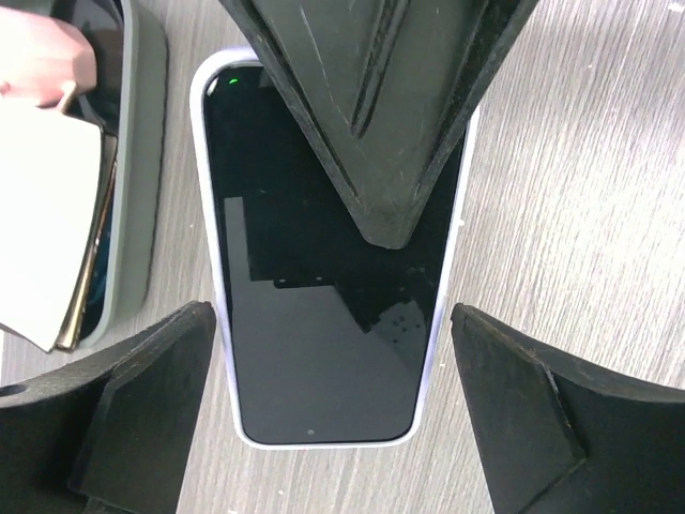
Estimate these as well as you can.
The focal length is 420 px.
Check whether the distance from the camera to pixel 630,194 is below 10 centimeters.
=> No.
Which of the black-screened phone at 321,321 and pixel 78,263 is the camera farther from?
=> Pixel 78,263.
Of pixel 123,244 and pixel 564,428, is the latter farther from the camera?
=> No.
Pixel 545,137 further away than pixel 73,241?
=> No.
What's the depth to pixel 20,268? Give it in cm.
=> 39.8 centimeters.
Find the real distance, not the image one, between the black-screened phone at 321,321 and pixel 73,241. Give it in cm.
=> 33.9 centimeters.
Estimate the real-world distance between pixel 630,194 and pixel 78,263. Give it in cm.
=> 44.7 centimeters.
